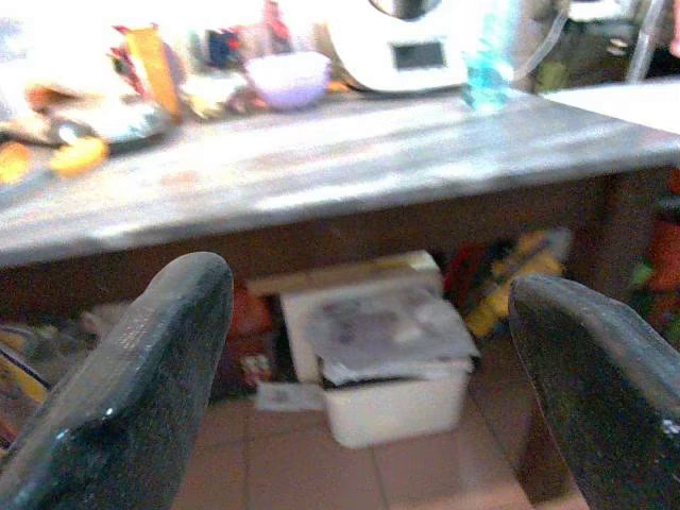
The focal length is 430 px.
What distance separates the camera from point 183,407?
7.3 cm

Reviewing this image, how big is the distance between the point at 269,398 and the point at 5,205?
762 mm

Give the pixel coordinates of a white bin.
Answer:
(395, 412)

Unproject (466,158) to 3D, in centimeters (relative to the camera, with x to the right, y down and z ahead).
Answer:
(12.9, -10.0, 45.5)

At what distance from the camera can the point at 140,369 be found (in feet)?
0.199

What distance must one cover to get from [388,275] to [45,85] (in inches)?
28.52

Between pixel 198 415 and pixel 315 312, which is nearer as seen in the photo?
pixel 198 415

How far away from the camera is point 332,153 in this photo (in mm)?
509

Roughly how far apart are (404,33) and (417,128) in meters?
0.284

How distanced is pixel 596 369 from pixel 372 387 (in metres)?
0.809

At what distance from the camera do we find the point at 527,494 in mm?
837

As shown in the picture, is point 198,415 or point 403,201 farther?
point 403,201

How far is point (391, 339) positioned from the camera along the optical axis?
870 millimetres

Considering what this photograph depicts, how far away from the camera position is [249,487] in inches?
35.22

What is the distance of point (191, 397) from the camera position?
77mm

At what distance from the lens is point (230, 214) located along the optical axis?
0.385 meters

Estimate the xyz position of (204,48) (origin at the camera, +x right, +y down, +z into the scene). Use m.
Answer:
(-0.284, -0.419, 0.879)

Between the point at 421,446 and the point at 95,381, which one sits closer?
the point at 95,381
